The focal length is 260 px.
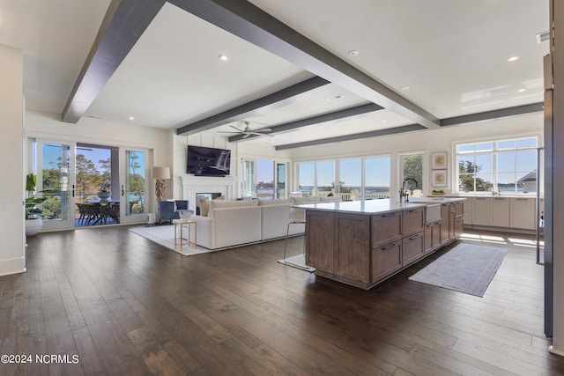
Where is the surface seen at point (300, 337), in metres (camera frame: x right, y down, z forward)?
(0.14, 1.12, 1.99)

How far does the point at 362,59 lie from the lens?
344 centimetres

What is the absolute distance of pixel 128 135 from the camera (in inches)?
294

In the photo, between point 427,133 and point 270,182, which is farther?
point 270,182

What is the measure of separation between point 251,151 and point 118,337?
8.87 m

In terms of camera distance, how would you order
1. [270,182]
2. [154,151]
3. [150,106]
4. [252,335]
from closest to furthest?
[252,335] → [150,106] → [154,151] → [270,182]

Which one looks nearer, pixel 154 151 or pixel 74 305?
pixel 74 305

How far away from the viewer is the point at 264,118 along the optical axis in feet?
22.5

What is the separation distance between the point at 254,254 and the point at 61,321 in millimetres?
2541

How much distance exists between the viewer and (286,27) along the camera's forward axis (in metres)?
2.70

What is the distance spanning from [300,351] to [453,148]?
7.76 m

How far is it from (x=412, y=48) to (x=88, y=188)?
29.3 ft

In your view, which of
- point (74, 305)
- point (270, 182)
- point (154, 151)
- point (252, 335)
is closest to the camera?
point (252, 335)

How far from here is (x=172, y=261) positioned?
155 inches

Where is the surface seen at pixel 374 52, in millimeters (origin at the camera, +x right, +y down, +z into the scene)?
(1146, -1673, 3266)

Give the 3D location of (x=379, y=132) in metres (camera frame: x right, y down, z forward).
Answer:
(2.94, -1.68, 8.01)

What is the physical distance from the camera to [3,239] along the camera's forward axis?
332 cm

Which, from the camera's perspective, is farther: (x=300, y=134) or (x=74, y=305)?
(x=300, y=134)

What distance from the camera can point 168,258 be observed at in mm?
4078

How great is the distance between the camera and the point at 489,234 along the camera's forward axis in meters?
6.03

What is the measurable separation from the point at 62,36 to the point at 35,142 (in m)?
4.45

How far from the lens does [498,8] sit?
2.46 m

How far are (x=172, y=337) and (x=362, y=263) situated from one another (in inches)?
76.6
